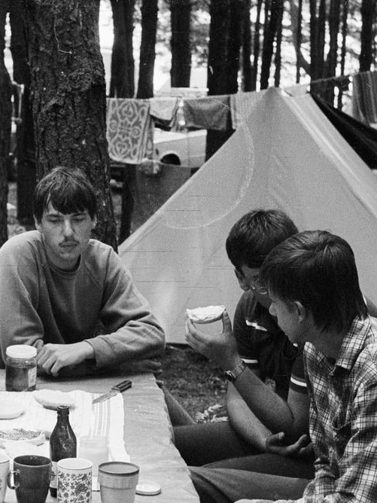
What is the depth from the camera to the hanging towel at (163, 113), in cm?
713.3
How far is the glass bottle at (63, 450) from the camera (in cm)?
256.8
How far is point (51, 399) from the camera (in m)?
3.152
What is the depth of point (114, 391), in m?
3.419
